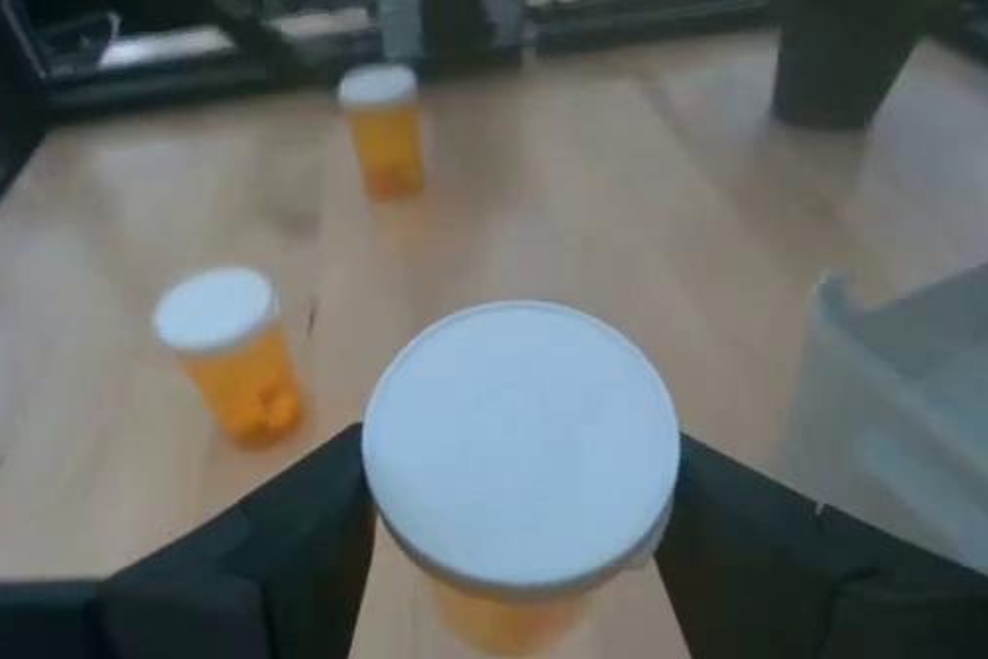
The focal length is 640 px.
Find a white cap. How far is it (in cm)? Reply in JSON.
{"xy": [518, 443], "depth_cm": 9.3}
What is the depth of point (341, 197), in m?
0.41
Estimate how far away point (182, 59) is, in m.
0.54
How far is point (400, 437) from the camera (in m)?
0.10
